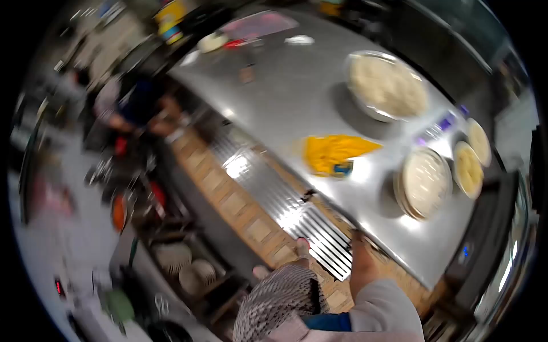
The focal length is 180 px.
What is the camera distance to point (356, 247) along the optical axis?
1.773 ft

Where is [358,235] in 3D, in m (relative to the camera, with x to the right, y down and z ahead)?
(0.298, 0.235, 0.558)

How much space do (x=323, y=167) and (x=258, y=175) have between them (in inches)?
36.75

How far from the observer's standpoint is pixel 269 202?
4.574ft

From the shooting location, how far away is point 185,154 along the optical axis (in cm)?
151.8

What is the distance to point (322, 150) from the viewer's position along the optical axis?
55.0 cm

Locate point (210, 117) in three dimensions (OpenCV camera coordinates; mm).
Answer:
(-685, -544, 1669)

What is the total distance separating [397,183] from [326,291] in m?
1.222

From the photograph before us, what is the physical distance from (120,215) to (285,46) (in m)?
1.401

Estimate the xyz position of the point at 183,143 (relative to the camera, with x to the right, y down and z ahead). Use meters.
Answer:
(-0.919, -0.266, 1.540)

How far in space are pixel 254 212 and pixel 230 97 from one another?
0.950 meters

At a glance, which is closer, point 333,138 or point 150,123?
point 333,138

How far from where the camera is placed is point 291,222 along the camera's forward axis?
4.427 ft

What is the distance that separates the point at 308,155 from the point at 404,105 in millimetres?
395

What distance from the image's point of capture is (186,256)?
3.459 feet

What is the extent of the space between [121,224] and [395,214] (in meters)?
1.473

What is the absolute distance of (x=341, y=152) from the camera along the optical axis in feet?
1.791

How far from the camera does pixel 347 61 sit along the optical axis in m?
0.501

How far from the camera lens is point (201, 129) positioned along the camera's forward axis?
1.619m
